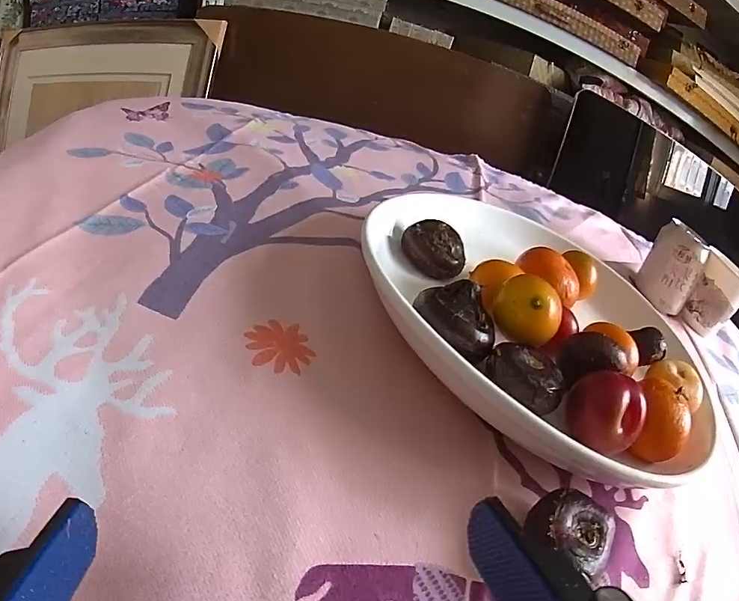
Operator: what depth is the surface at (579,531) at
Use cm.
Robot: About 14.8 cm.
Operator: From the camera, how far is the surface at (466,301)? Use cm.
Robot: About 21.4 cm.
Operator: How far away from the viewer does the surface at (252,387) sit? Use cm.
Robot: About 18.1 cm.
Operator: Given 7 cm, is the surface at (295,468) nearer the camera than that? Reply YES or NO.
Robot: NO.
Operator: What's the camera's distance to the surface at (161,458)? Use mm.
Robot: About 141 mm.
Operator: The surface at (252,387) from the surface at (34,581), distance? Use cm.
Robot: About 12.5 cm.
